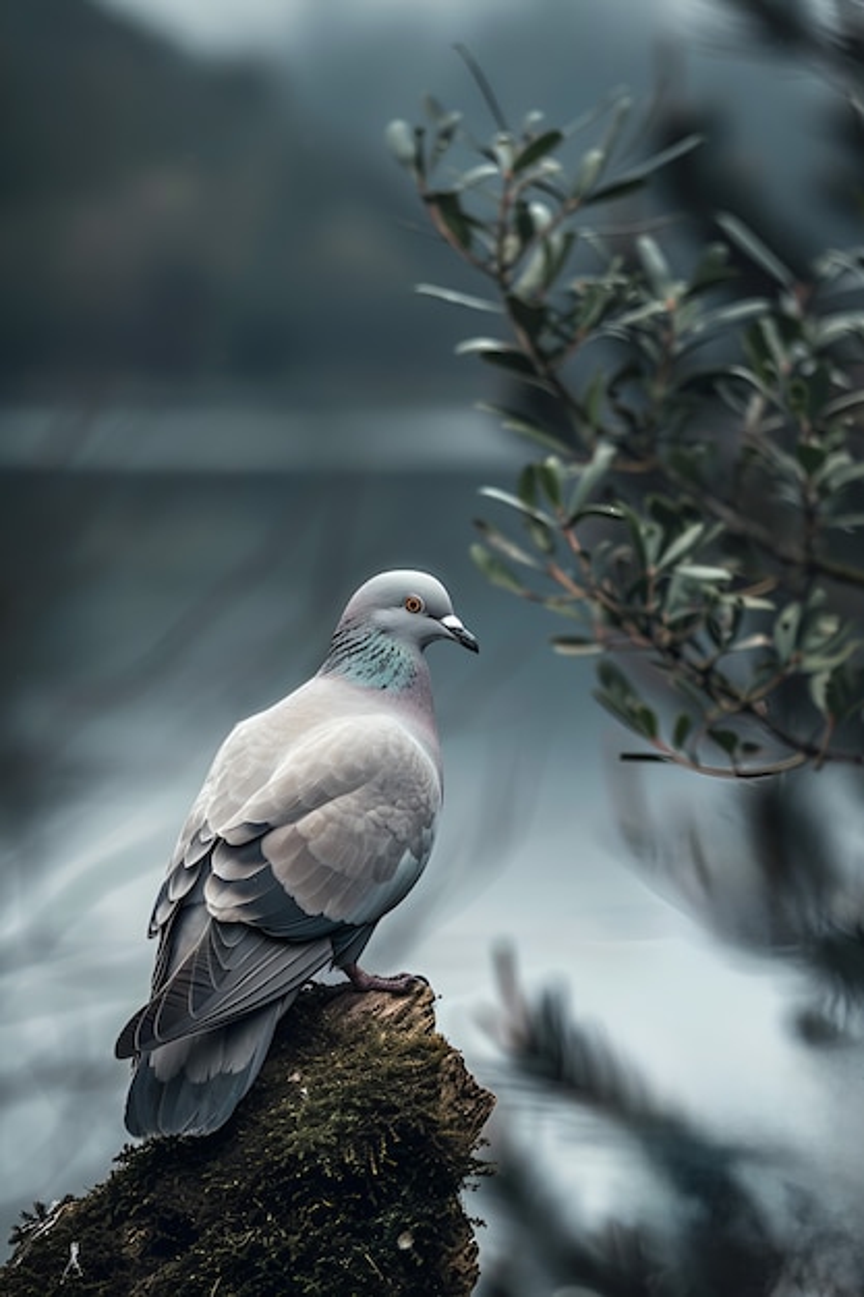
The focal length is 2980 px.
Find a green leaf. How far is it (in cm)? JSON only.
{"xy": [643, 170], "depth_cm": 126.2}
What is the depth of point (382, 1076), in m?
1.134
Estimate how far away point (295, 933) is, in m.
1.131
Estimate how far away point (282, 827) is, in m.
1.149
